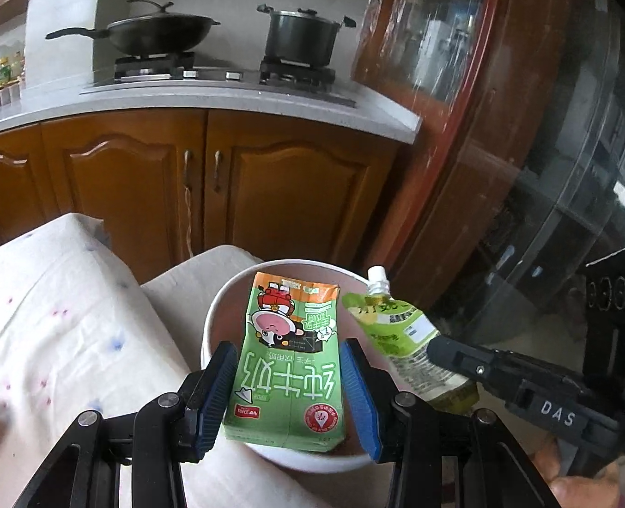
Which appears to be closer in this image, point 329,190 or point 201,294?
point 201,294

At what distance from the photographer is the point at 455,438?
5.9 cm

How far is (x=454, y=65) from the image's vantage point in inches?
19.97

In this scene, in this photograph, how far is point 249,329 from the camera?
0.118 metres

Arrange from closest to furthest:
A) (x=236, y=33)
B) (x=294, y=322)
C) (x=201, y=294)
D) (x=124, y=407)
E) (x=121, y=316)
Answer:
(x=294, y=322) → (x=124, y=407) → (x=121, y=316) → (x=201, y=294) → (x=236, y=33)

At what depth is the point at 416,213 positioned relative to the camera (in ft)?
2.080

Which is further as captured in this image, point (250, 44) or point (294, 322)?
point (250, 44)

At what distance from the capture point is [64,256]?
0.742 feet

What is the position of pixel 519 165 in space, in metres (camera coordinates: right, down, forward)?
(0.516, -0.227, 0.544)

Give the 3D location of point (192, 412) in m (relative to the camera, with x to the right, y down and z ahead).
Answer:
(-0.033, 0.044, 0.065)

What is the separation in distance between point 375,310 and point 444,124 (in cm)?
54.0

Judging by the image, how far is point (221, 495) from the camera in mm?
127

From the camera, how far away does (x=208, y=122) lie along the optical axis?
1.712 feet

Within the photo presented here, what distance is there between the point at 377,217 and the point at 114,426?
0.813 meters

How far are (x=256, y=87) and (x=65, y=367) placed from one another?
0.625 m

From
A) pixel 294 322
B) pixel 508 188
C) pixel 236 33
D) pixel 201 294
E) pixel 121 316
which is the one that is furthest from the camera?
pixel 236 33

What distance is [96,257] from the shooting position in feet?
0.797

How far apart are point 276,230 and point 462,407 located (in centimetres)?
66.3

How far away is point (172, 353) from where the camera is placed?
0.671 feet

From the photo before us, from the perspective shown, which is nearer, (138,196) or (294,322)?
(294,322)

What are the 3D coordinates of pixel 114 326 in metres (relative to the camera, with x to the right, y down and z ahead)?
(-0.167, 0.059, 0.194)

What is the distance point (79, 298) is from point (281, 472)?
23.1cm

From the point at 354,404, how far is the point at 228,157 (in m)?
0.599
